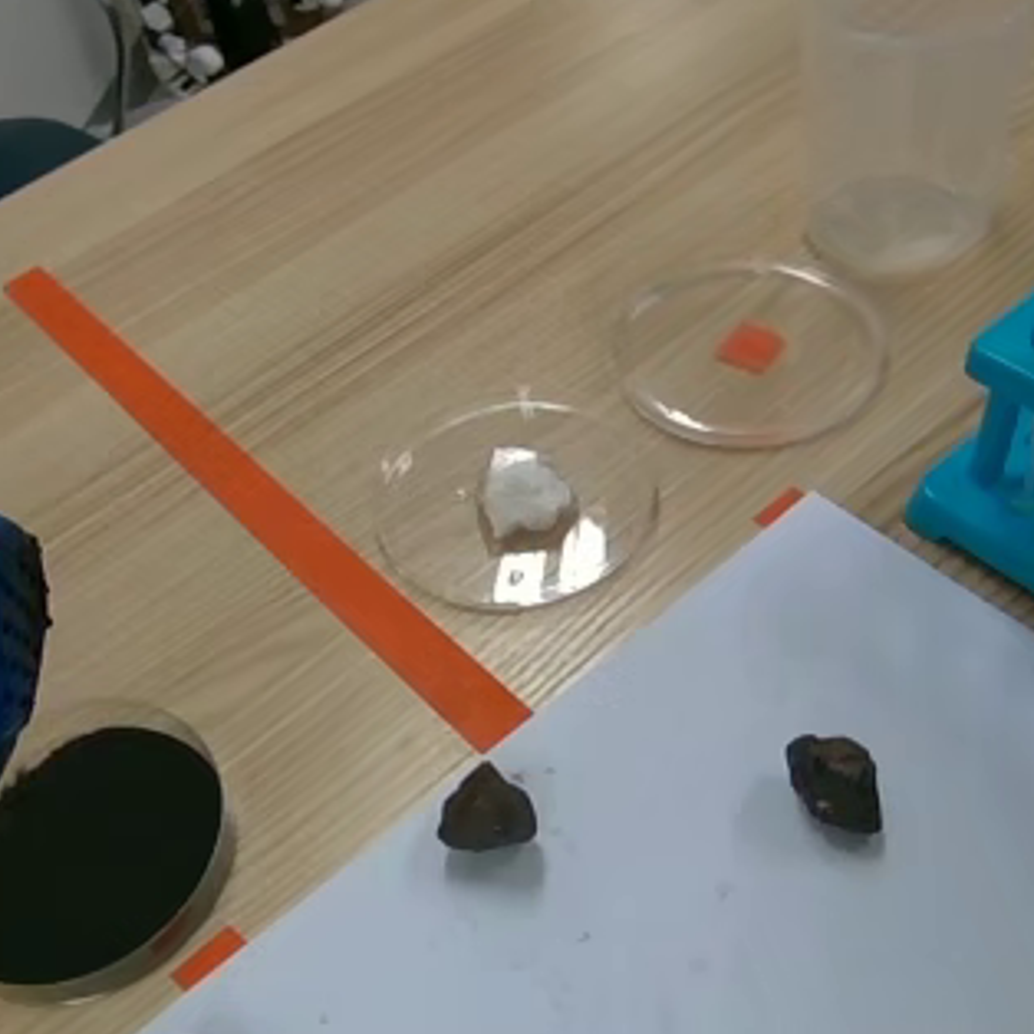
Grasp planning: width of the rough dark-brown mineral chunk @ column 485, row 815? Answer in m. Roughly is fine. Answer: 0.02 metres
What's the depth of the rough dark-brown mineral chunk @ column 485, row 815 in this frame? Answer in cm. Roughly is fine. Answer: 33 centimetres
